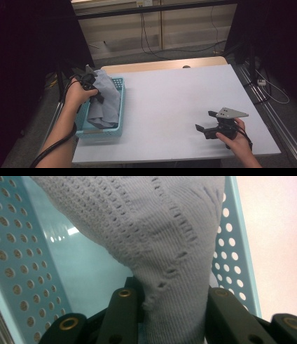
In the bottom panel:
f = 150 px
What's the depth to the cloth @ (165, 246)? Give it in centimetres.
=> 6.7
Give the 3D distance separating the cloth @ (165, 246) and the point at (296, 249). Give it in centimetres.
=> 30.4
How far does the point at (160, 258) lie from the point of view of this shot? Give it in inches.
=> 2.7
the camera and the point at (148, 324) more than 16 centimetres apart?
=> no
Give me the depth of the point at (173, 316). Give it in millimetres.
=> 70
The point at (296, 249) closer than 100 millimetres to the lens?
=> no
